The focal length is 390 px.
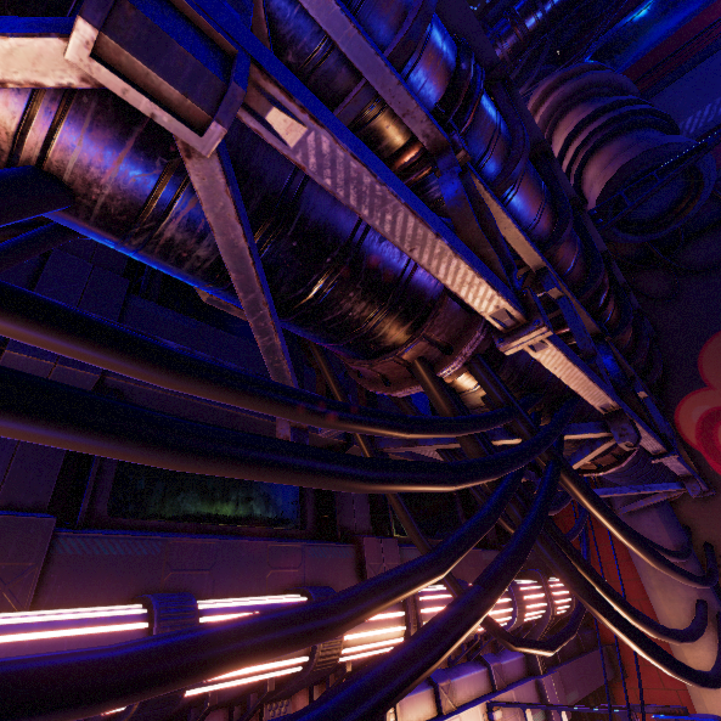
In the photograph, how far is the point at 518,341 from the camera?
2.74 m

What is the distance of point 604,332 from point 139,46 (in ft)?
25.9

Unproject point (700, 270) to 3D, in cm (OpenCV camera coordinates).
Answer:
(945, -252, 1102)

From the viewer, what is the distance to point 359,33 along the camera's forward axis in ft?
9.68

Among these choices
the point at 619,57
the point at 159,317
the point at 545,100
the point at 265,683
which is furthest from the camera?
the point at 619,57

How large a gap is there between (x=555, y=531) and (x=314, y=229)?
12.6ft

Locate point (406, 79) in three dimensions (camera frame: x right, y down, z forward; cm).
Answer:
(44, -273, 372)

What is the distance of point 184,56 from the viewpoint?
1.01 metres

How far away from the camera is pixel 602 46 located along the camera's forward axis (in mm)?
29550

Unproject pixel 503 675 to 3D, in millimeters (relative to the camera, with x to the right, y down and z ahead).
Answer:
(2793, 6148, 7876)

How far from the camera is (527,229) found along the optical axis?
551 centimetres

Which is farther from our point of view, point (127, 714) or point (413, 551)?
point (413, 551)

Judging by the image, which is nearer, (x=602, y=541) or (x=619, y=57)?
(x=602, y=541)

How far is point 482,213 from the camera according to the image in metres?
3.82

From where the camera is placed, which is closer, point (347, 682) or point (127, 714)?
point (347, 682)

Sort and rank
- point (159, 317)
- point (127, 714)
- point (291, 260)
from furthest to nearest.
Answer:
point (159, 317) > point (127, 714) > point (291, 260)

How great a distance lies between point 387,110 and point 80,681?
14.7 ft

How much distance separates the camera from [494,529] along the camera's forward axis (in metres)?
10.6

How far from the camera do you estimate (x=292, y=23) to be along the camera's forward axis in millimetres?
3174

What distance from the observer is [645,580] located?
9084mm

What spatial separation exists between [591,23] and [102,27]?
144 feet

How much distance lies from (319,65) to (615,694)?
16.4m

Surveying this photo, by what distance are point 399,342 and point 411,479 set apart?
1555 millimetres
